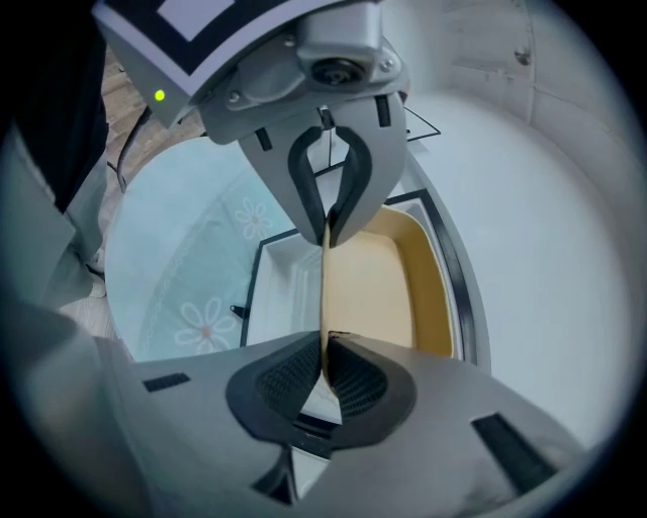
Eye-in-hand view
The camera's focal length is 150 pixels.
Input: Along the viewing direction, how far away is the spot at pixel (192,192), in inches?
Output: 11.7in
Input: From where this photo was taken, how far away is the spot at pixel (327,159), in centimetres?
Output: 134.3cm
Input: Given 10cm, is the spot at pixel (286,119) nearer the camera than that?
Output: yes
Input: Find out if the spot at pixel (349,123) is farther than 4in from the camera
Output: no
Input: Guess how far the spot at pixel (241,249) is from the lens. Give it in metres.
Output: 0.414m
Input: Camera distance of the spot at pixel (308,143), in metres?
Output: 0.076m
